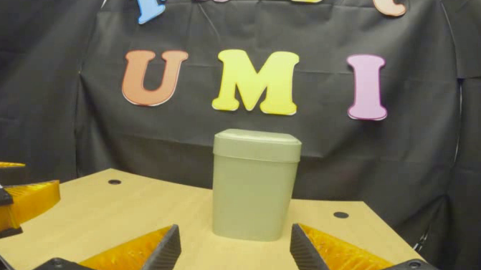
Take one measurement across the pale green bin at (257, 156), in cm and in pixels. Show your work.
True size ≈ 18.6 cm
Edge pixels: (214, 181), (292, 189)
Size in pixels = √((292 − 214)² + (189 − 181)²) = 78 px
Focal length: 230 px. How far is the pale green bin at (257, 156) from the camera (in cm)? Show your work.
Depth = focal length × true size ÷ size in pixels = 230 × 18.6 ÷ 78 = 54.8 cm
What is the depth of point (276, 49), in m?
0.939
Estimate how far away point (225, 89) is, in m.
0.968
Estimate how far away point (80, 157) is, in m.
0.990
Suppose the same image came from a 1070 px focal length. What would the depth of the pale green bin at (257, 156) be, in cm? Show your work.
Depth = focal length × true size ÷ size in pixels = 1070 × 18.6 ÷ 78 = 255.2 cm
